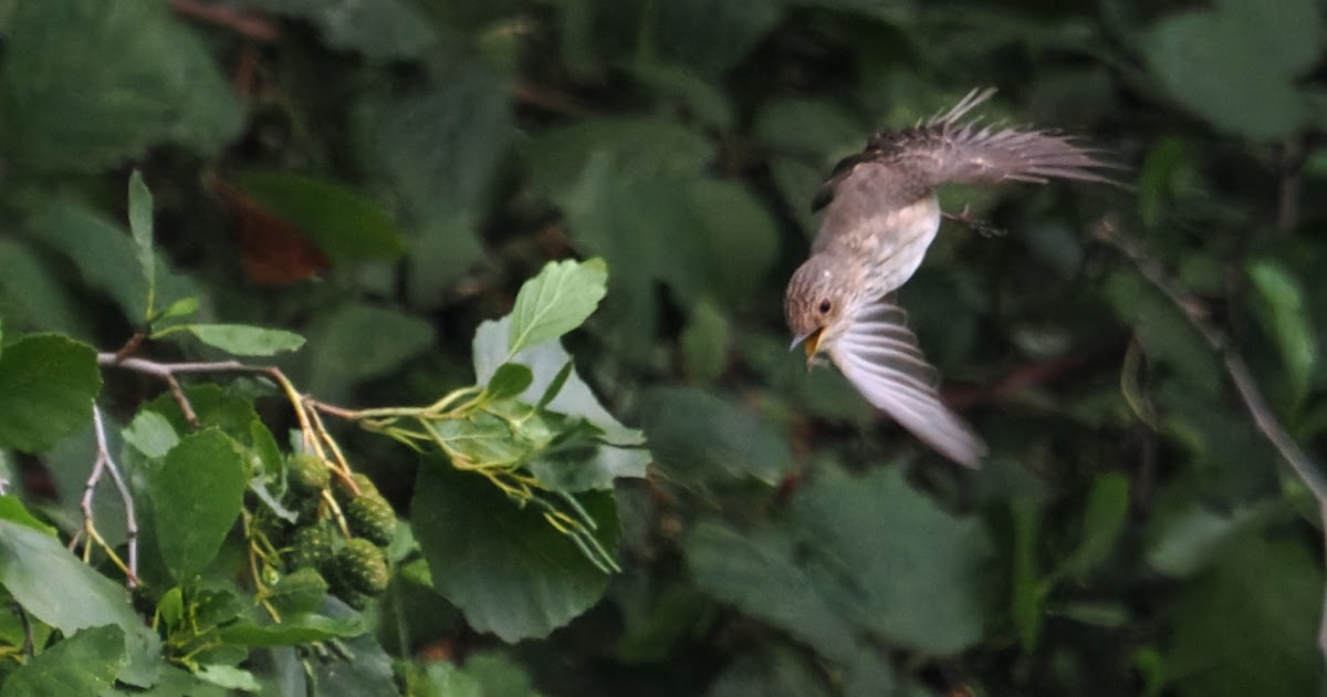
Q: Please report the distance between the lens and the thin twig at (125,497). Answer in cm. Format: JSON
A: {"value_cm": 74.4}
